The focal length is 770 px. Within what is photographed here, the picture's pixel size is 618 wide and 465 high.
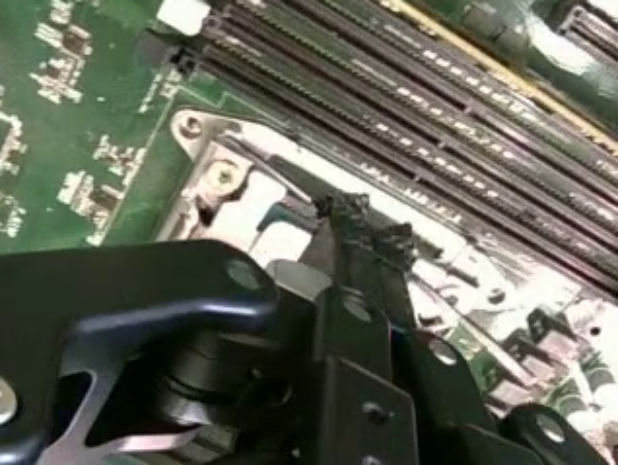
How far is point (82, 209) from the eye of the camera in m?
0.204

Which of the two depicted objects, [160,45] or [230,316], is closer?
[230,316]

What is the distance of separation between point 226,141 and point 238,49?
0.072ft

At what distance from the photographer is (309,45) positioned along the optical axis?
18.0 centimetres

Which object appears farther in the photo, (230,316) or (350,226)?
(350,226)

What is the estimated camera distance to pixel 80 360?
0.089 metres

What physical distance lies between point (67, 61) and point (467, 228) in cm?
10.7

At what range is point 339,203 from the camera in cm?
15.9

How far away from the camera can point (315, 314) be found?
0.117m

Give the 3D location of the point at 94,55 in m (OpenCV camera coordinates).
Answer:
(-0.050, -0.041, 0.184)

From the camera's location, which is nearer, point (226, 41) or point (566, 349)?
point (226, 41)

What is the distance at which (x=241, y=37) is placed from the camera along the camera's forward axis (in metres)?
0.177

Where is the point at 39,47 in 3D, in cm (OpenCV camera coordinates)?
(-6.3, -4.3, 18.4)

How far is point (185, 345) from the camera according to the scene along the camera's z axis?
105 mm

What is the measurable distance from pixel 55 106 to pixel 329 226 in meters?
0.083

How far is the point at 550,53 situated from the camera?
18.1cm

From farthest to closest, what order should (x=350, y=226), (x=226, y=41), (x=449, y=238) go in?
(x=449, y=238)
(x=226, y=41)
(x=350, y=226)

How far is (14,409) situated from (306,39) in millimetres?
127

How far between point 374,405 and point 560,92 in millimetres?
119

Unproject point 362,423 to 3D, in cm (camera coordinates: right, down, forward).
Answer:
(0.6, 2.2, 8.7)

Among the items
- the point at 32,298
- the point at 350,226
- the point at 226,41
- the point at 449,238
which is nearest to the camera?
the point at 32,298

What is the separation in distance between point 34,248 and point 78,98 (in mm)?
46

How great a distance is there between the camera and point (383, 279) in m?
0.140
